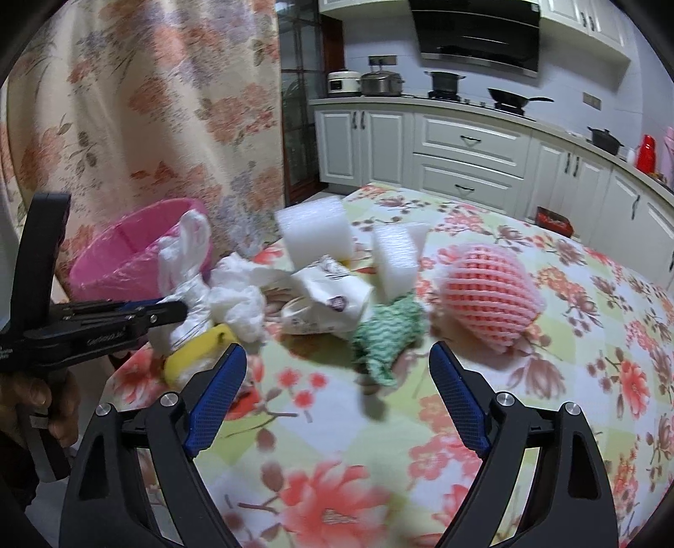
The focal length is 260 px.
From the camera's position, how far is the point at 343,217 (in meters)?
0.238

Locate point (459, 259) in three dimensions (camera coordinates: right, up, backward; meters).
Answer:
(0.105, 0.017, -0.209)

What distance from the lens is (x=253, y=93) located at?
476 millimetres

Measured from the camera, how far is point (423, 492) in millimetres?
122

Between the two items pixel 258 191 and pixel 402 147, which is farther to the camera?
pixel 402 147

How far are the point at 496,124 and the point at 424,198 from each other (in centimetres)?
121.2

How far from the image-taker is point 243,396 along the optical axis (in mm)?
189

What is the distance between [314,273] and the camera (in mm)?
212

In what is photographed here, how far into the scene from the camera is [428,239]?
1.146 feet

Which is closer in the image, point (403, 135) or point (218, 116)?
point (218, 116)

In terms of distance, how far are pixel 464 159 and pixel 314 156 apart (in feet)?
4.201

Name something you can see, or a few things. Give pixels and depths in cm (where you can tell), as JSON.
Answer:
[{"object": "green cloth", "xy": [386, 337], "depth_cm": 18.7}, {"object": "pink foam net", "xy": [489, 295]}, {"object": "worktop", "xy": [527, 380], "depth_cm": 17.1}]

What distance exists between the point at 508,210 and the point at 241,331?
5.484 feet

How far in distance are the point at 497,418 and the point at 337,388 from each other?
14.5 centimetres

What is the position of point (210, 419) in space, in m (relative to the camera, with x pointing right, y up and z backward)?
(-0.044, -0.048, -0.072)

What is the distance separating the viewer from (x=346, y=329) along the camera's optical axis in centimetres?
19.7

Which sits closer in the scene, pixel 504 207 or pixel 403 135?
pixel 504 207

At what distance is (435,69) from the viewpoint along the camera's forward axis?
140.6cm
